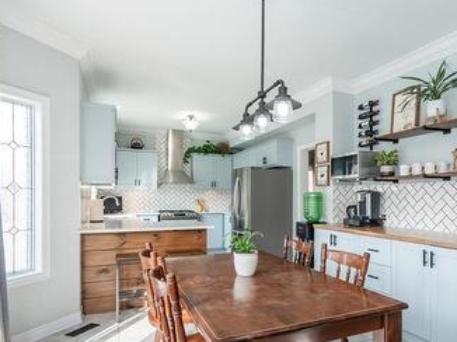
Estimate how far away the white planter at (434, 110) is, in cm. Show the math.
Edges: (435, 99), (435, 121)
Real size ≈ 19.1 cm
Size in the image = 121 − 99 = 22 px
Focal length ≈ 330 px
Distance = focal length × real size / size in the image = 330 × 19.1 / 22 = 286.5 cm
